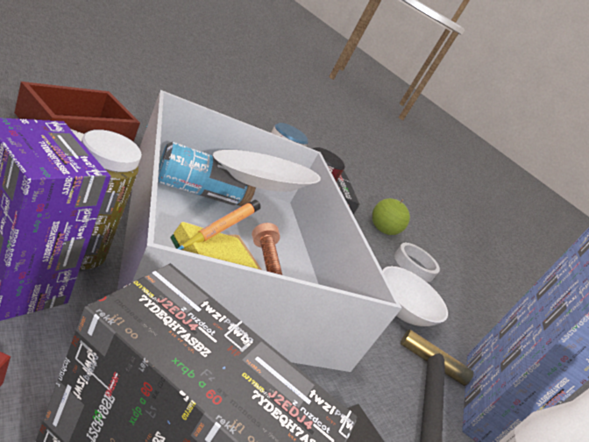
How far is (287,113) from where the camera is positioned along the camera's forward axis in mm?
1399

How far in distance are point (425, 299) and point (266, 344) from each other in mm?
586

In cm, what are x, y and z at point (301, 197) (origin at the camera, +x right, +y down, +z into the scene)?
(1.3, -4.3, 87.6)

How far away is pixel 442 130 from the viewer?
251.2cm

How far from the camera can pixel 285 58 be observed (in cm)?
206.2

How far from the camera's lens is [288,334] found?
0.538 m

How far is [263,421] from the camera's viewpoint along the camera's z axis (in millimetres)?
243

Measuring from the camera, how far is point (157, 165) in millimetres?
551

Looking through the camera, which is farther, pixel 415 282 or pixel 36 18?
pixel 36 18

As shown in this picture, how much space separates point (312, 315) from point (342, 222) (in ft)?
0.733

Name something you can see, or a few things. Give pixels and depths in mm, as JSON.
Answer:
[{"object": "bin", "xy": [76, 107], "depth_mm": 780}, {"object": "box", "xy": [568, 326], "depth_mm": 531}]

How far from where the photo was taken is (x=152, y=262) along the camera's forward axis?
44.0 centimetres

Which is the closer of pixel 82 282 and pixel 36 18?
pixel 82 282

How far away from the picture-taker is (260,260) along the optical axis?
0.708 m

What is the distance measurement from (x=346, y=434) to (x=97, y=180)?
0.952ft

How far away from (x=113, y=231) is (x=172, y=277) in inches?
10.09

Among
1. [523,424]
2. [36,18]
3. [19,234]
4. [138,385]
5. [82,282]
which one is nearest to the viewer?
[138,385]

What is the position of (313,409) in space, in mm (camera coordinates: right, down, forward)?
(11, 107, 265)
